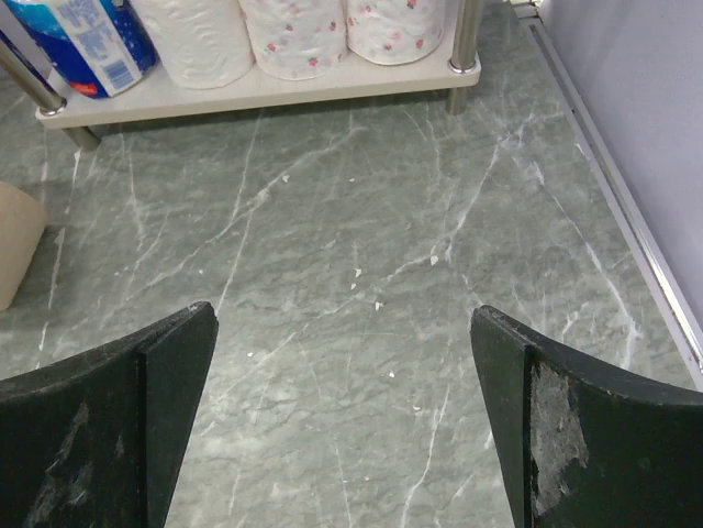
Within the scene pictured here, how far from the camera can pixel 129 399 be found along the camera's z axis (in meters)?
0.09

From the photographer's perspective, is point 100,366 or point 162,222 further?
point 162,222

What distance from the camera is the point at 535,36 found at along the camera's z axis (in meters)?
0.61

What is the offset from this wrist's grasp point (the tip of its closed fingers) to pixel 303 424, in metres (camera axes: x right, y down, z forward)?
(-0.046, 0.126, 0.227)

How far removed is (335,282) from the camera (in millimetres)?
435

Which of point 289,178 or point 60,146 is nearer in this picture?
point 289,178

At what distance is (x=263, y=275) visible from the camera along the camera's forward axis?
0.44 meters

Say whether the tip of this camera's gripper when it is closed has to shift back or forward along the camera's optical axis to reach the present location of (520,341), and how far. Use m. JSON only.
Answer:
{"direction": "back", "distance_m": 0.040}

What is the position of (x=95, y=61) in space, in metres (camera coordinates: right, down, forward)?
(-0.274, -0.206, 0.442)

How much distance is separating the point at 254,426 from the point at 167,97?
0.36 m

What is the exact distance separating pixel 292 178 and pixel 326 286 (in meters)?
0.14

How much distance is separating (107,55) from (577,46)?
0.57 meters

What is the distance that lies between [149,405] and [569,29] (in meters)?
0.68

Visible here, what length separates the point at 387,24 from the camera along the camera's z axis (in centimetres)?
43.0

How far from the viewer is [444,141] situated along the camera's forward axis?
506mm

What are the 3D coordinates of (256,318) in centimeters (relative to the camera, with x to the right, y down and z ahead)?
(-10.1, 5.6, 42.3)

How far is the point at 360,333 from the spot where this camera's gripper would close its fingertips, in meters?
0.27

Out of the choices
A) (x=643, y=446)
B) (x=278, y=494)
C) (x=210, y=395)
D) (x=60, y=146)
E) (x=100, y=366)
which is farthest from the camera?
(x=60, y=146)

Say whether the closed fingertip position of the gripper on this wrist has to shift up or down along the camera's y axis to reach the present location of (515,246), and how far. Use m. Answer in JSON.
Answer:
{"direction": "up", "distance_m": 0.031}

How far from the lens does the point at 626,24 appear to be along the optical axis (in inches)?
18.55

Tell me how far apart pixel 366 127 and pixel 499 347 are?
0.44 m

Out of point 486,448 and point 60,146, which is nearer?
point 486,448

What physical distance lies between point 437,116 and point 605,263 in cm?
25.2

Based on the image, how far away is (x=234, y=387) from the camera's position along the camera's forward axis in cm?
39.5

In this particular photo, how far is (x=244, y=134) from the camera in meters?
0.53

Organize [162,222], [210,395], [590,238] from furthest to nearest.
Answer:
[162,222] > [590,238] > [210,395]

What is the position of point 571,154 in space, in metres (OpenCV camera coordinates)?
(0.240, -0.120, 0.486)
